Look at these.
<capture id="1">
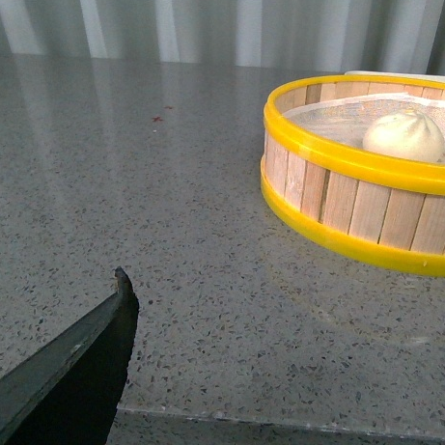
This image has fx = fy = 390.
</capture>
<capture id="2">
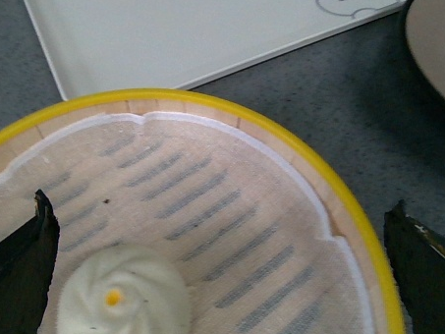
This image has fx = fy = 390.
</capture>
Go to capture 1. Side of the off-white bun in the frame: right.
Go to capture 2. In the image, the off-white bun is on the left.
